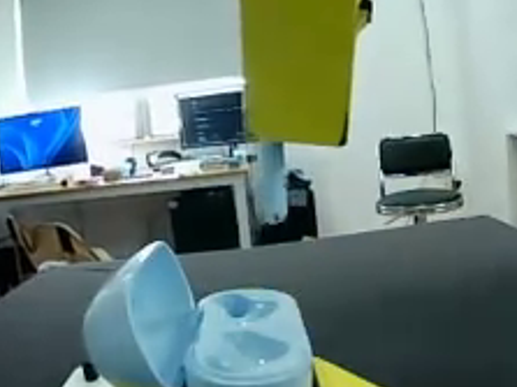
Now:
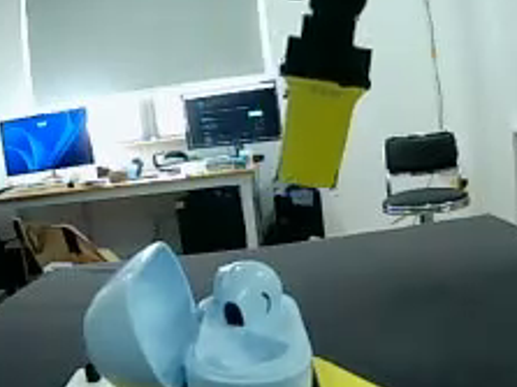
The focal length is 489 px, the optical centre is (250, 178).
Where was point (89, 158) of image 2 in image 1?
[82, 157]
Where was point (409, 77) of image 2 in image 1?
[403, 79]
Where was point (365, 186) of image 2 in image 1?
[359, 187]
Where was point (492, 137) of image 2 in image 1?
[486, 139]
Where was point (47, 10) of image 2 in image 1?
[41, 9]
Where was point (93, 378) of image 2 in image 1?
[92, 378]
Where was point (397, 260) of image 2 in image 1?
[393, 260]
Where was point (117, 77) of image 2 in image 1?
[110, 77]
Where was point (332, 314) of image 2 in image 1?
[330, 314]
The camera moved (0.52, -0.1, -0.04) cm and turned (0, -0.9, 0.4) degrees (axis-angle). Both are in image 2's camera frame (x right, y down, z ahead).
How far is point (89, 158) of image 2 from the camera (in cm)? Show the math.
Match in image 1: (82, 157)
Lens distortion: too large to triangulate
Estimated depth ≈ 259.9 cm
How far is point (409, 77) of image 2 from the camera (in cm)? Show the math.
Match in image 1: (403, 79)
Lens distortion: too large to triangulate
Estimated depth ≈ 270.6 cm
